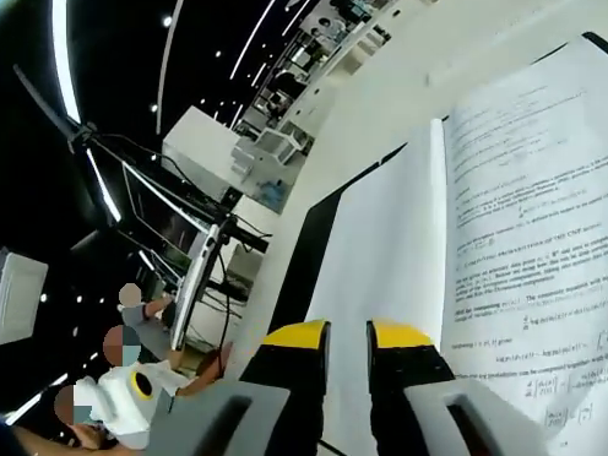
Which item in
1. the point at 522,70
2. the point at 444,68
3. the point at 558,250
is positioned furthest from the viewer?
the point at 444,68

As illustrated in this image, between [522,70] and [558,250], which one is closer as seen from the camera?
[558,250]

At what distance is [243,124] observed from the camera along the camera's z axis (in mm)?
4965

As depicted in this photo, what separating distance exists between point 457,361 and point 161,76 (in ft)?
13.114

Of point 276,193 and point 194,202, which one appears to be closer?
point 194,202

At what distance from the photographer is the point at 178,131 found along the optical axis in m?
4.084

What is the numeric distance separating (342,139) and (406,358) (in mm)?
504

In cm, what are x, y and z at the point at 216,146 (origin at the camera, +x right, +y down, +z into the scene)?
(-157.6, -138.9, 421.8)

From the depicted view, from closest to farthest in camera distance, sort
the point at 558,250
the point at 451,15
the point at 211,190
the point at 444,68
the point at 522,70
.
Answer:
the point at 558,250, the point at 522,70, the point at 444,68, the point at 451,15, the point at 211,190

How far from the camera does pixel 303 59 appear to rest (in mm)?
4664

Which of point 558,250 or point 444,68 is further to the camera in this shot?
point 444,68

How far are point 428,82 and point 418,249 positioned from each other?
0.280 meters

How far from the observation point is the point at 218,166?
163.23 inches

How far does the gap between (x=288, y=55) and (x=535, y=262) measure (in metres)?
5.954

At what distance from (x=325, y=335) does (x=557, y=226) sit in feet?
0.409

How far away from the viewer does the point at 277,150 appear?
127.86 inches

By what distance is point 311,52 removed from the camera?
15.322 feet

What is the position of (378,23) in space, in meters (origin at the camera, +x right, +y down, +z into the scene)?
(0.546, -1.682, 1.580)

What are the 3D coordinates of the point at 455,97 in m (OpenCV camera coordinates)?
(0.168, -0.148, 0.229)

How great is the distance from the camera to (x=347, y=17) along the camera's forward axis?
163.78 inches

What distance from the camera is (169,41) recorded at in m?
2.225

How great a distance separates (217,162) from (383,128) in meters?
4.228

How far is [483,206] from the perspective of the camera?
0.436 ft
